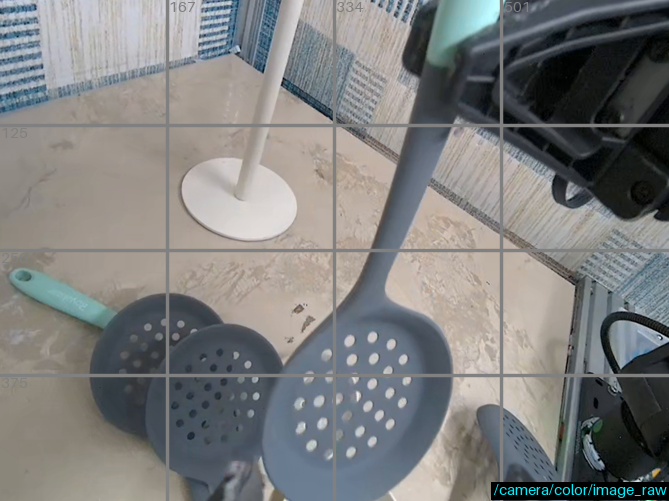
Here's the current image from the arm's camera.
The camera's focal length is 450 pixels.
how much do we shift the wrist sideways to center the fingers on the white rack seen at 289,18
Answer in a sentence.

Relative to the jaws, the side-to-side position of the white rack seen at 289,18 is 8.3 cm to the left.

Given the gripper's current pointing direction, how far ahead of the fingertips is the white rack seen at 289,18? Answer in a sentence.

The forward distance from the fingertips along the gripper's pointing direction to the white rack seen at 289,18 is 38.4 cm.

